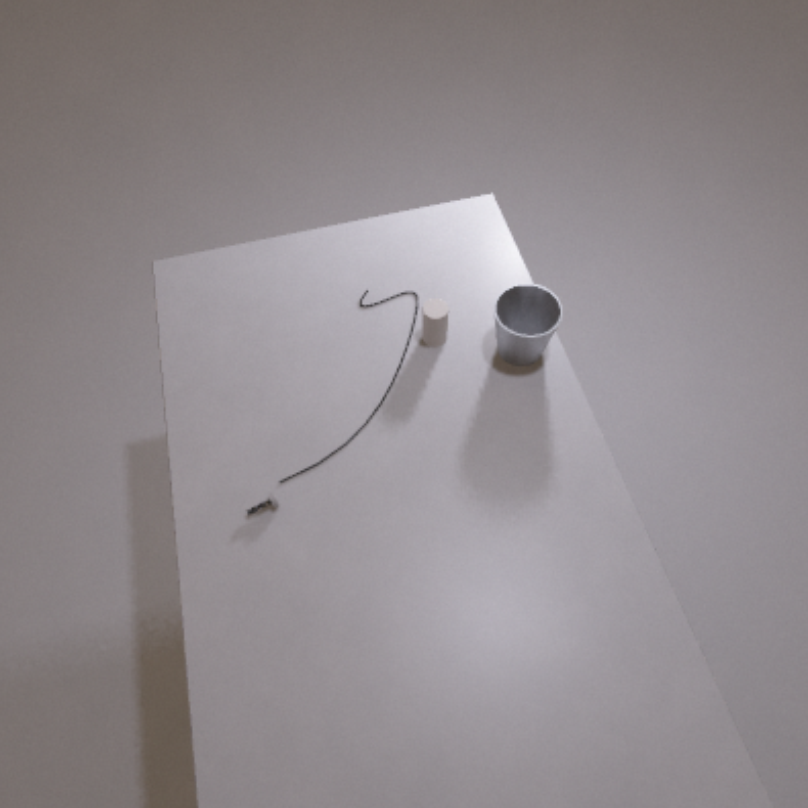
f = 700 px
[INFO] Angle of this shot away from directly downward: 31 degrees
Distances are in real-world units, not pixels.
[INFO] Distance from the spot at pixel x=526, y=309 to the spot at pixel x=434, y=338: 0.125 m
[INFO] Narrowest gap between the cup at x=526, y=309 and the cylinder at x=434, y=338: 0.058 m
